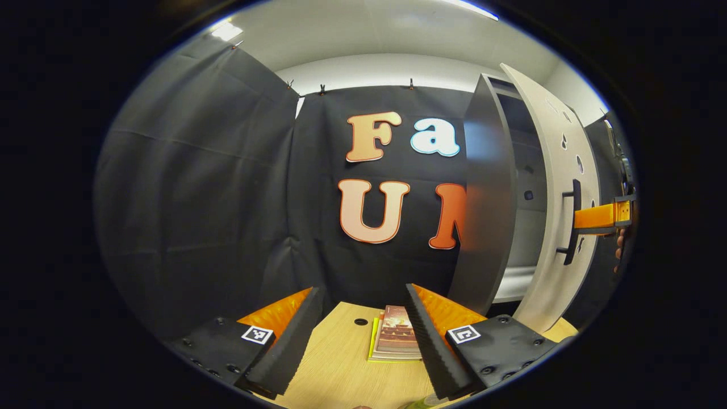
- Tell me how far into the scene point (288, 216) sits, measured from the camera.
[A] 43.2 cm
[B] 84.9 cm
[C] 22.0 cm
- B
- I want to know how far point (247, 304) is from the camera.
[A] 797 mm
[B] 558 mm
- B
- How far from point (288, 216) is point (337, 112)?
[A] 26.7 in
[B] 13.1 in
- A
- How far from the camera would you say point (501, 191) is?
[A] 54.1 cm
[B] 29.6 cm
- B
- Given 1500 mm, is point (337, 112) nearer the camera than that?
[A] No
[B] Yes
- B
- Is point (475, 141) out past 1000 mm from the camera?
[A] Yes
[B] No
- B
